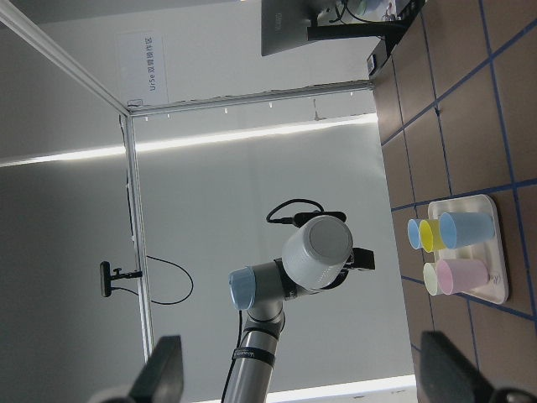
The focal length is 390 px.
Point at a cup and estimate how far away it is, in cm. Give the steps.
Position in the image: (459, 274)
Edge pixels: (461, 259), (461, 291)
Span in pixels = 291 - 259 = 32 px
Physical span ≈ 6.7 cm
Depth = focal length · physical span / span in pixels = 390 · 6.7 / 32 = 81.7 cm
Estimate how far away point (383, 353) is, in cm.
235.2
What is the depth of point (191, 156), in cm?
250.3
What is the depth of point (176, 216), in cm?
248.1
